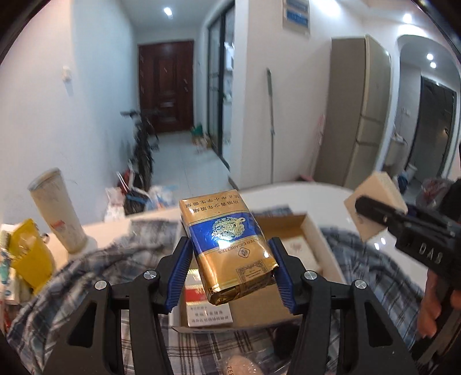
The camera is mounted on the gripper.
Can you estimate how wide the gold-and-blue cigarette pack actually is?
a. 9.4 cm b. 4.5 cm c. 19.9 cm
b
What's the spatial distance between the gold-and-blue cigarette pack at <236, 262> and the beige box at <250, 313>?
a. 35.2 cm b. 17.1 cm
b
